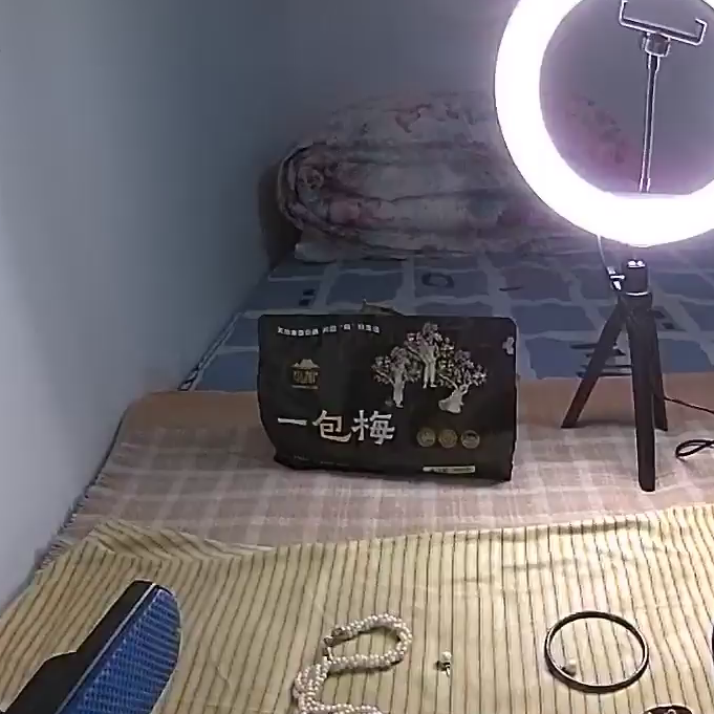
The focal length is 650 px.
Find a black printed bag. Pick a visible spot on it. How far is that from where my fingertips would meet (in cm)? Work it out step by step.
Where the fingertips would meet: pixel (436, 575), depth ≈ 13.1 cm
Black printed bag: pixel (375, 392), depth ≈ 58.0 cm
Forward = object depth - fingertip depth = 58.0 - 13.1 = 44.9 cm
Right of the fingertips ≈ -5.5 cm
Down from the fingertips ≈ -4.8 cm
Total distance = sqrt(forward^2 + right^2 + down^2) = sqrt(44.9^2 + (-5.5)^2 + (-4.8)^2) = 45.5 cm
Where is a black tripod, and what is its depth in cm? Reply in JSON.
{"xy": [632, 316], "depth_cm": 56.2}
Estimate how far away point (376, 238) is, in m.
1.28
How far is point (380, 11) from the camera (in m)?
1.48
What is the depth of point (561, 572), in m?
0.48
